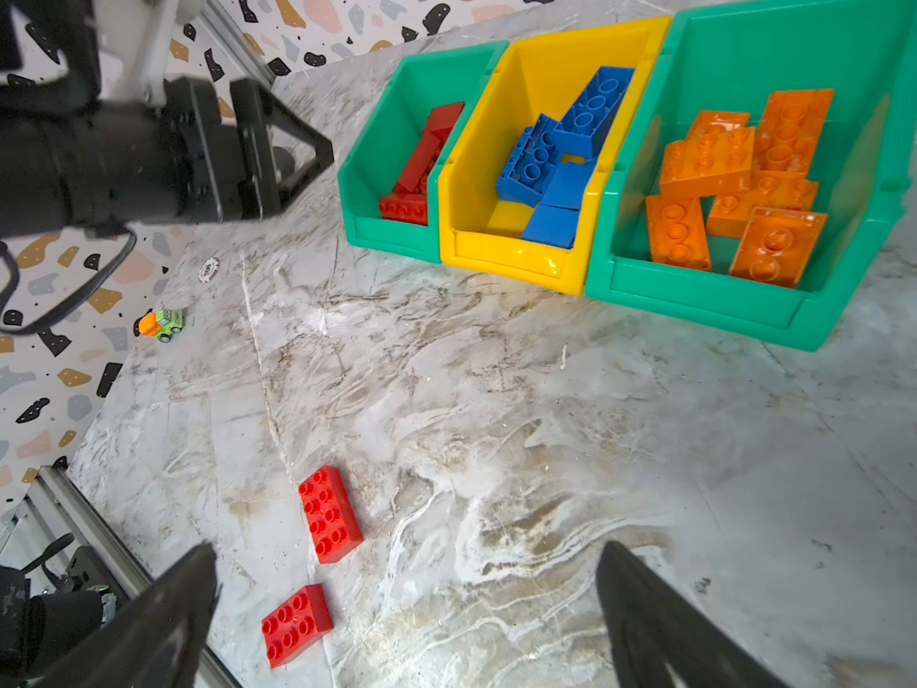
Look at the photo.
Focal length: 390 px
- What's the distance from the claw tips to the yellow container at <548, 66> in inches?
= 14.5
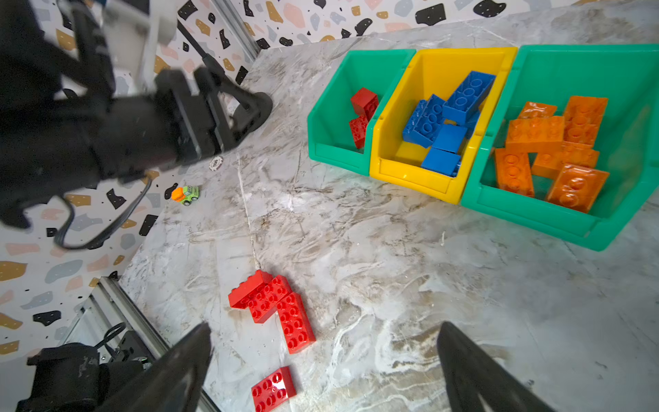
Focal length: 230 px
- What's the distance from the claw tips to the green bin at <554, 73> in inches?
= 14.4
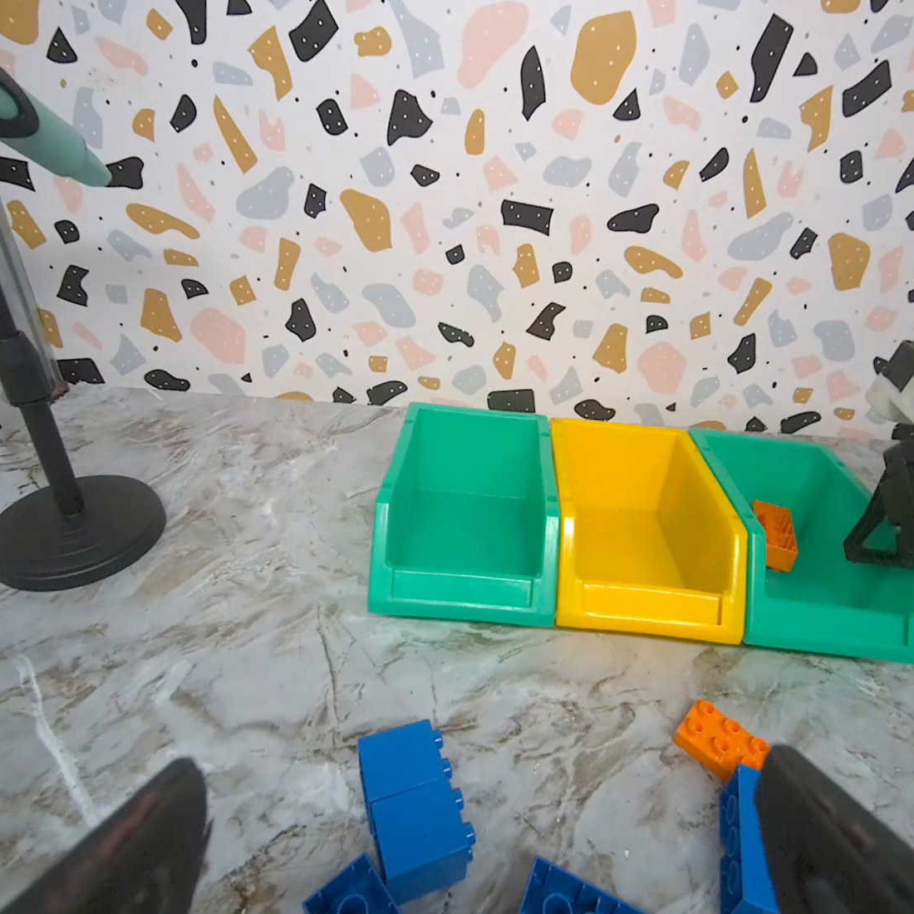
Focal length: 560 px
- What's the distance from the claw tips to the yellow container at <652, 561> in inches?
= 15.2
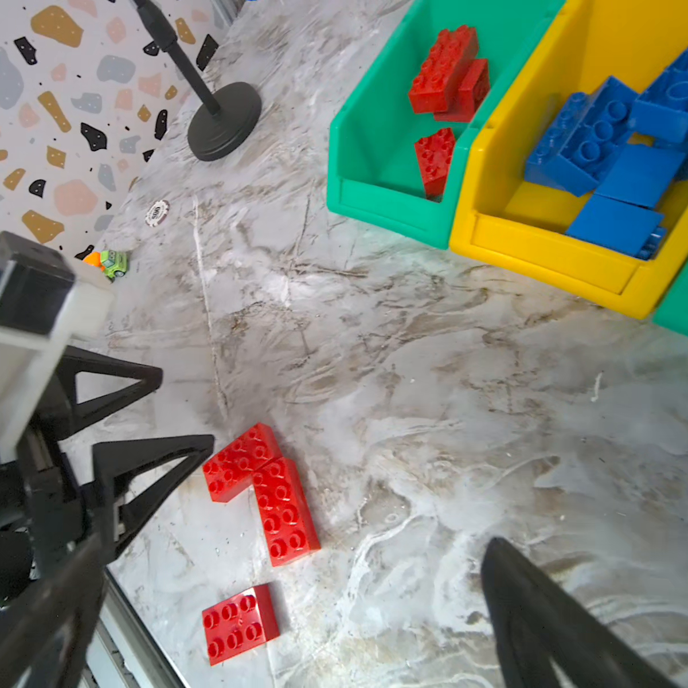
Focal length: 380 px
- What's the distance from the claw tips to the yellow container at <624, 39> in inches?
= 14.5
